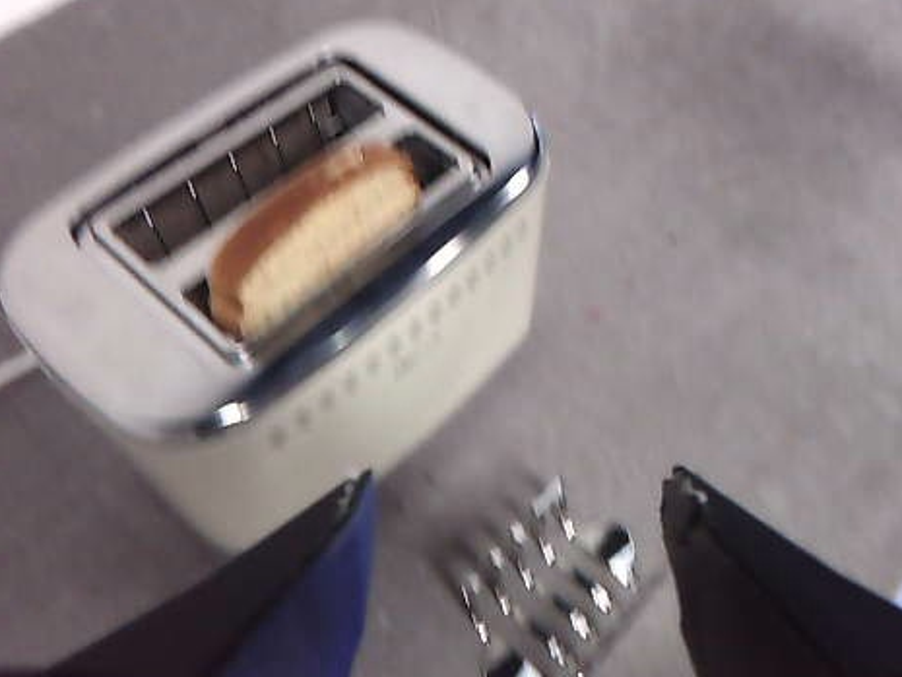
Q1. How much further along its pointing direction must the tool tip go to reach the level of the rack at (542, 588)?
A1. approx. 30.6 centimeters

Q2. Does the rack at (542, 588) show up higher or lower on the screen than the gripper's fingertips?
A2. lower

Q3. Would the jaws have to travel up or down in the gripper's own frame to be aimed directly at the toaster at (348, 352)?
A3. down

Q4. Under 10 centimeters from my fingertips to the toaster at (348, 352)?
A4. no

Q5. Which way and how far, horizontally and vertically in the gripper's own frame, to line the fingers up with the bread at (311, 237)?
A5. left: 8.6 centimeters, then down: 2.3 centimeters

